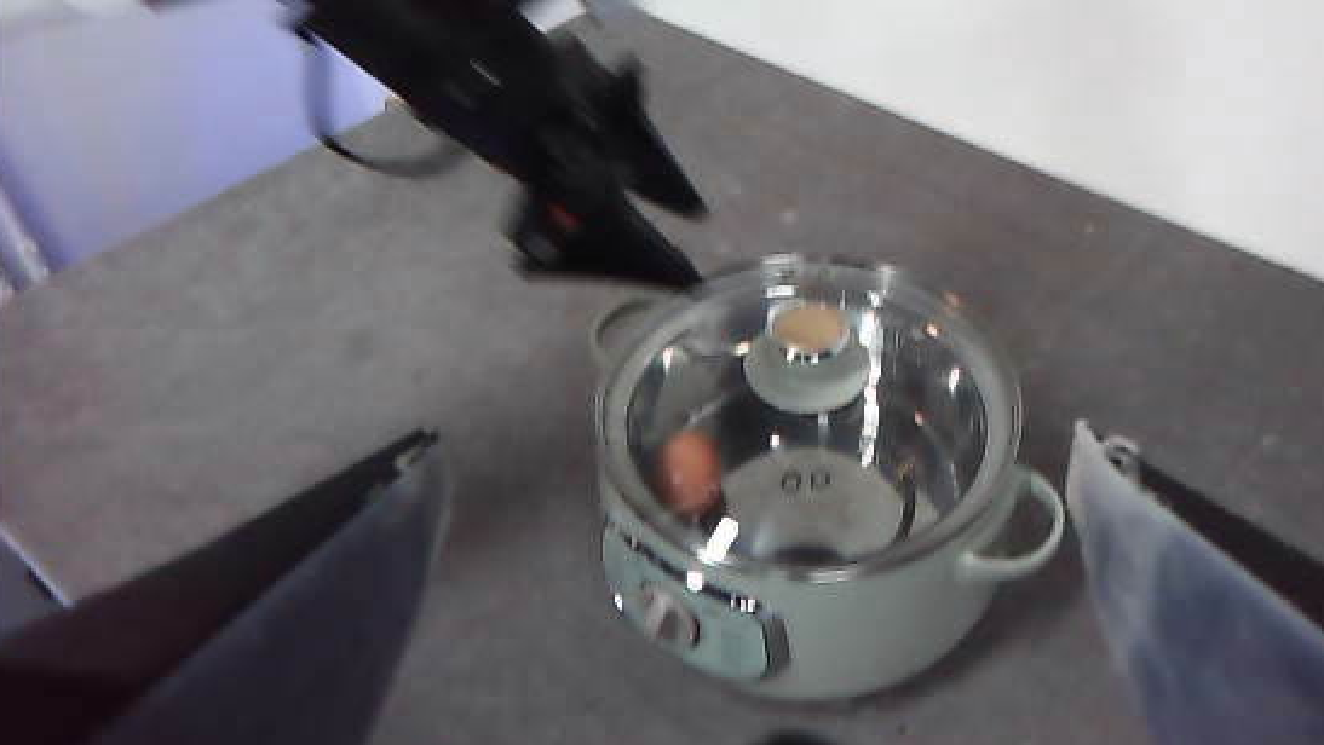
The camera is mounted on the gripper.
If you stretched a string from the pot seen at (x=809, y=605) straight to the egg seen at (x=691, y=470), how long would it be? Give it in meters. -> 0.141 meters
